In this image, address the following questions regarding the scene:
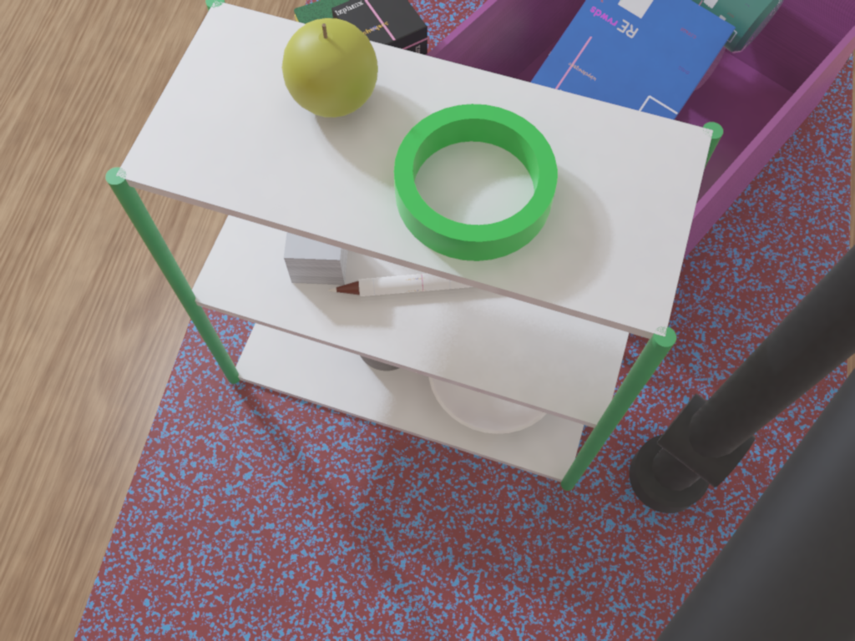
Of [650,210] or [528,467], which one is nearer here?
[650,210]

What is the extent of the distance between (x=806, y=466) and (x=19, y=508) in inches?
58.42

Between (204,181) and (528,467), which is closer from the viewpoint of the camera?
(204,181)

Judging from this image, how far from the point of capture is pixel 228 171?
1.775 feet

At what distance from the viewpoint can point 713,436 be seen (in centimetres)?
65.2

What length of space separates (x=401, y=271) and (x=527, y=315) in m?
0.11

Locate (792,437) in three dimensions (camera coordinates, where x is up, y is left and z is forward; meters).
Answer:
(-0.117, -0.364, 0.852)

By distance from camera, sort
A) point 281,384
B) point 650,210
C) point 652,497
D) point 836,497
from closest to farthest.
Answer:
point 836,497
point 650,210
point 652,497
point 281,384

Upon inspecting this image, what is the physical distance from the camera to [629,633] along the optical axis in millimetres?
777

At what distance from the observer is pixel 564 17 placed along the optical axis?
1030 mm

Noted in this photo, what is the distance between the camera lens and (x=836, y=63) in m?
0.88

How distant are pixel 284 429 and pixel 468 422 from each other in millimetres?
186

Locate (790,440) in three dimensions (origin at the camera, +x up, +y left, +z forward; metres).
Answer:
(-0.119, -0.361, 0.851)

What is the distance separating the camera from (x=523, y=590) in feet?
2.60

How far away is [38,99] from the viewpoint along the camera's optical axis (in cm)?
180.4

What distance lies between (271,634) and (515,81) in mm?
529

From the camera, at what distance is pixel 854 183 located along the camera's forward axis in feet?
5.67

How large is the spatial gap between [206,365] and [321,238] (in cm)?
40.3

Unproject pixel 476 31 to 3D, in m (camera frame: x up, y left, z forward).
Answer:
(0.294, -0.050, 0.869)

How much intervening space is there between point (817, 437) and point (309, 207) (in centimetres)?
36.0

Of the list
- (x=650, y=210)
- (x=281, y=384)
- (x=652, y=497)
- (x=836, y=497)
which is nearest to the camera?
(x=836, y=497)

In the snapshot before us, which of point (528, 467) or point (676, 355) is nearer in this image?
point (528, 467)

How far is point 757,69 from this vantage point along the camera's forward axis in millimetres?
1035
